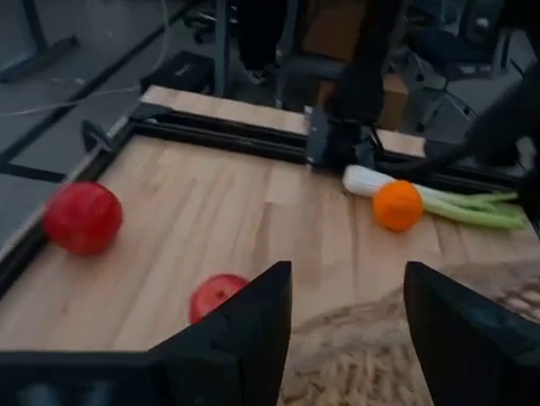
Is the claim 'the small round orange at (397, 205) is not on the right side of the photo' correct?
No.

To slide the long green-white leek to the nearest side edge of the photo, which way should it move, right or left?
Right.

